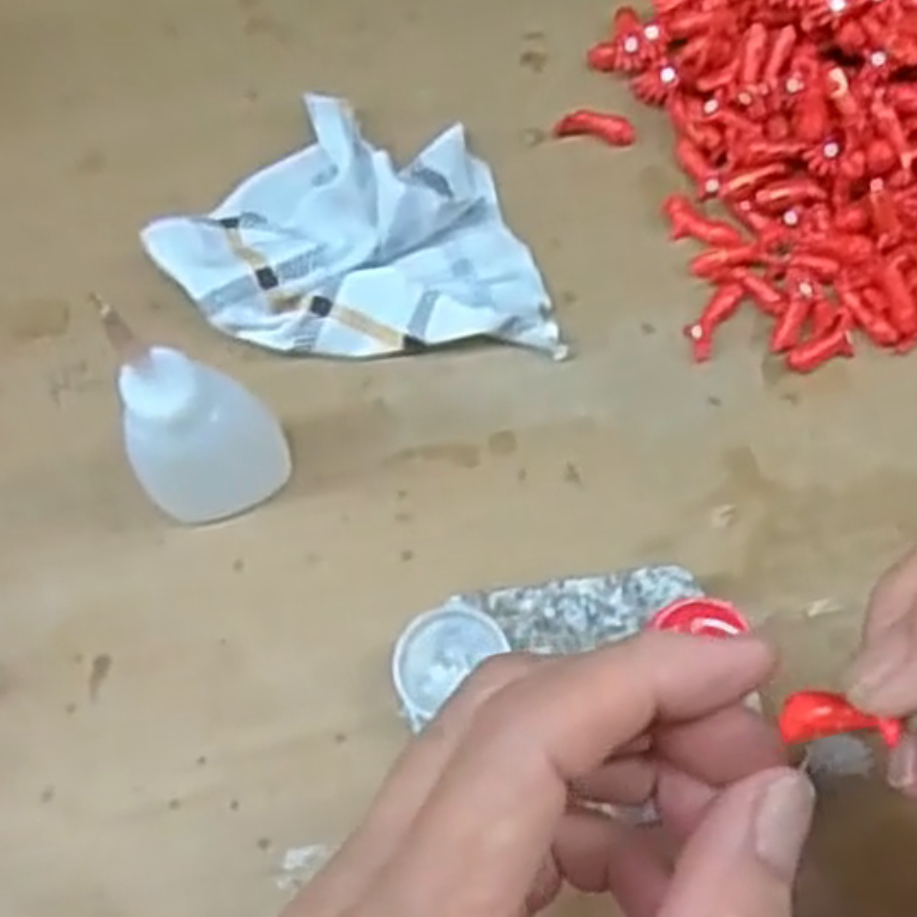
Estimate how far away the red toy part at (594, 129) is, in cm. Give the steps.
Edge pixels: (554, 125), (635, 136)
Physical size ≈ 2.3 cm
Size in the image = sqrt((635 - 554)^2 + (136 - 125)^2) = 82 px
Focal length ≈ 1270 px
Depth = focal length * physical size / size in the image = 1270 * 2.3 / 82 = 35.6 cm
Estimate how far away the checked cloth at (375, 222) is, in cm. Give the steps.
Edge pixels: (142, 246), (528, 249)
Physical size ≈ 10.5 cm
Size in the image = sqrt((528 - 142)^2 + (249 - 246)^2) = 386 px
Depth = focal length * physical size / size in the image = 1270 * 10.5 / 386 = 34.5 cm
